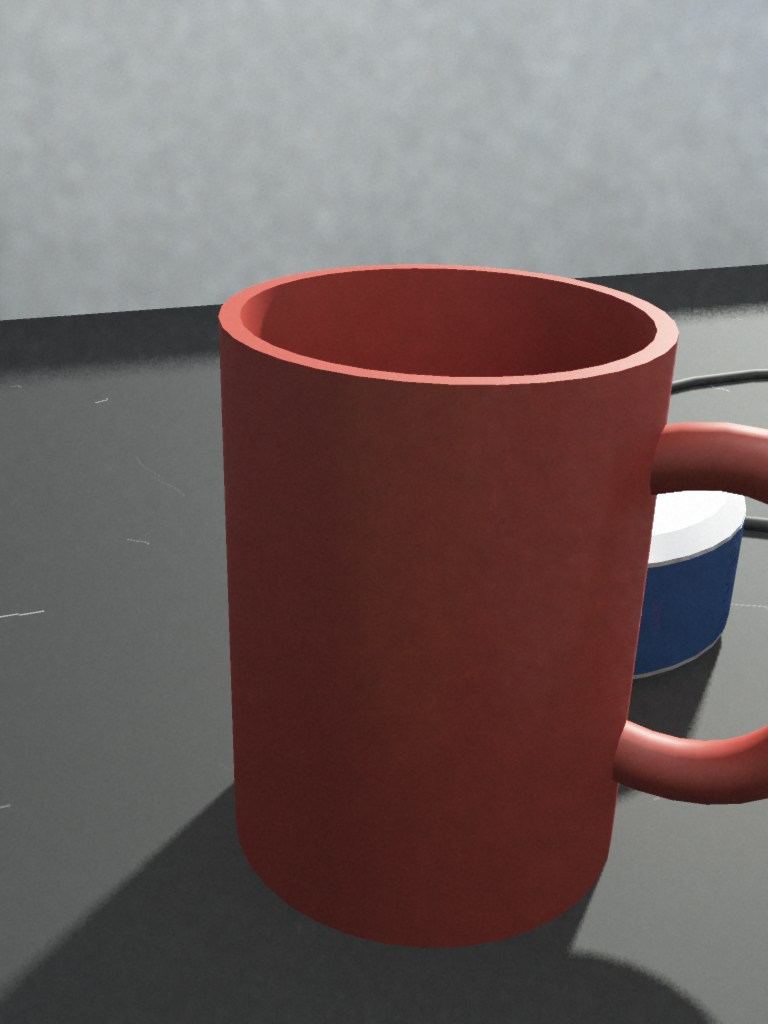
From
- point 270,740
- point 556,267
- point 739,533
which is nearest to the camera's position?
point 270,740

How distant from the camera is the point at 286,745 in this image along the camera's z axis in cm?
17.3

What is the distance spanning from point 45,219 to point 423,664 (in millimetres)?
389

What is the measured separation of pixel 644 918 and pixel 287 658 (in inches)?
2.87

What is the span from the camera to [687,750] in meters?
0.18

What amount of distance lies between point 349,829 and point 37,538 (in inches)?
6.42

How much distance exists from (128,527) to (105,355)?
6.36 inches

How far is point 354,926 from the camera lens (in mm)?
179

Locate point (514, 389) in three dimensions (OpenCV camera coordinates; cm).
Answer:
(1.6, -1.5, 14.2)

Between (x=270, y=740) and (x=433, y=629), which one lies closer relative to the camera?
(x=433, y=629)

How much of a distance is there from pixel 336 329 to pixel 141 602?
4.15 inches

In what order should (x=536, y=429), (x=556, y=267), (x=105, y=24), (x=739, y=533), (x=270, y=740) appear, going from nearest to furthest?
(x=536, y=429)
(x=270, y=740)
(x=739, y=533)
(x=105, y=24)
(x=556, y=267)

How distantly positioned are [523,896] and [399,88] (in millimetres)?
427

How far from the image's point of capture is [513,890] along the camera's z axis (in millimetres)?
176

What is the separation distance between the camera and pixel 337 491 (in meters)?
0.15

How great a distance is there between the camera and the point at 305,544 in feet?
0.51

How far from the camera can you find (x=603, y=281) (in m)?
0.59

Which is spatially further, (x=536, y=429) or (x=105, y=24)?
(x=105, y=24)

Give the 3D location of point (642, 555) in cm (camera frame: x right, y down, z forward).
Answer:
(3.8, 0.6, 17.0)

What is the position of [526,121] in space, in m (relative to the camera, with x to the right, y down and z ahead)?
(0.068, -0.186, 0.553)

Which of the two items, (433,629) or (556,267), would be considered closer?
(433,629)

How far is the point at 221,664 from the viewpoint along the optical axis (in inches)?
9.86

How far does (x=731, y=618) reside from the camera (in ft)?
0.90
